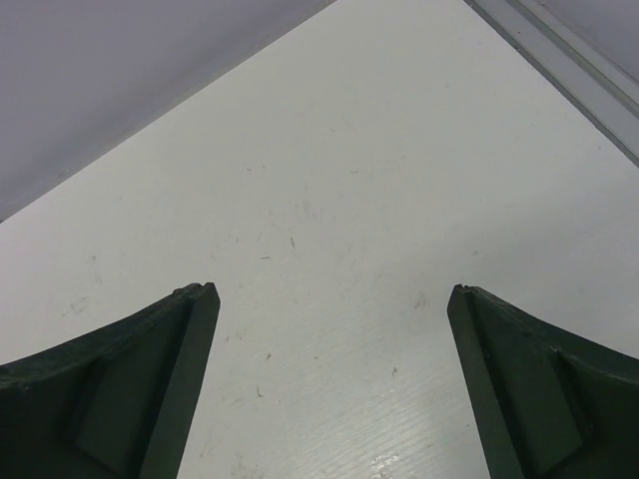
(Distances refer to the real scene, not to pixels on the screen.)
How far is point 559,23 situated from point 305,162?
269 mm

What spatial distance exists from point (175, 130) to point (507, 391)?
0.519m

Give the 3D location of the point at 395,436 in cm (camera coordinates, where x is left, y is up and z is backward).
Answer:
(-5.2, -13.3, -29.0)

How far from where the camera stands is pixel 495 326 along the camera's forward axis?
0.108 m

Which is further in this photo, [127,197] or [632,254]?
[127,197]

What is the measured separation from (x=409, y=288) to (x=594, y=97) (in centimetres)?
21.8

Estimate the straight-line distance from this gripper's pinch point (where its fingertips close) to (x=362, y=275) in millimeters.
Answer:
204

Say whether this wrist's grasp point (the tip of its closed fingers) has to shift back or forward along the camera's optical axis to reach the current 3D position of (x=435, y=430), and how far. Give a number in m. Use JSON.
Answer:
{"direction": "forward", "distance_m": 0.131}

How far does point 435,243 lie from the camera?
336mm

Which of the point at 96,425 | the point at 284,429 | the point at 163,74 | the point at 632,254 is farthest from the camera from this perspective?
the point at 163,74

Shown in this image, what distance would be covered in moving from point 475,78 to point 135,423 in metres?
0.390

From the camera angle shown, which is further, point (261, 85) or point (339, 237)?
point (261, 85)

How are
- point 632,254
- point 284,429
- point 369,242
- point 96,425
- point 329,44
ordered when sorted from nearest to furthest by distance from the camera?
point 96,425 < point 632,254 < point 284,429 < point 369,242 < point 329,44

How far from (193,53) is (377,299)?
0.414 m

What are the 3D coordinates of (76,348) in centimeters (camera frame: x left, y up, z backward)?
(4.9, -2.2, -9.0)

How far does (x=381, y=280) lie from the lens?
342 mm

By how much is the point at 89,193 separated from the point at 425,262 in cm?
44.2

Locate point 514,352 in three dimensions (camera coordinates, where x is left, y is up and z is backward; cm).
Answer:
(-4.5, -2.6, -9.6)

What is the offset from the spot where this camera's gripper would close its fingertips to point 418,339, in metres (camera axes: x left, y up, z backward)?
(-0.068, -0.055, -0.161)

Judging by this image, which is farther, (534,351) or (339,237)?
(339,237)

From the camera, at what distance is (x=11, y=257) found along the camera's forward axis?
0.571 m

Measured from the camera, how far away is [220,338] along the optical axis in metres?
0.384

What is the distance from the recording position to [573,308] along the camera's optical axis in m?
0.276

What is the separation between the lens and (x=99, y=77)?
54.4 cm

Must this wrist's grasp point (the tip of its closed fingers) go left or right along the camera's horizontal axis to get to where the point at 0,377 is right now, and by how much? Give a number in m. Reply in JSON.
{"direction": "left", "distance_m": 0.056}

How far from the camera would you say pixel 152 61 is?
54.8cm

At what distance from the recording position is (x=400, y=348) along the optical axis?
1.028 feet
